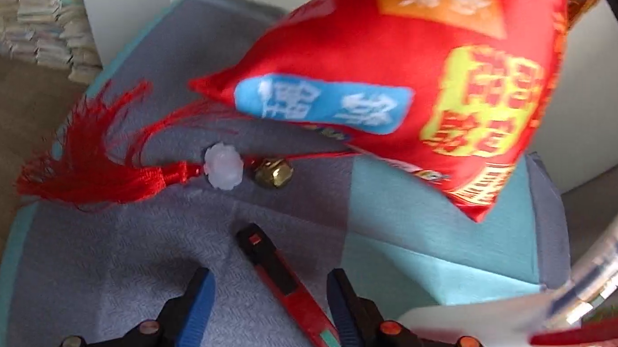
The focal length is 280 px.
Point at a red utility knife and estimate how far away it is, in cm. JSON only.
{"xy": [297, 307], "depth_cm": 12.5}
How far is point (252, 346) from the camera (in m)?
0.116
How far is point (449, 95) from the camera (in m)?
0.075
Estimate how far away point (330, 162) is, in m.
0.156
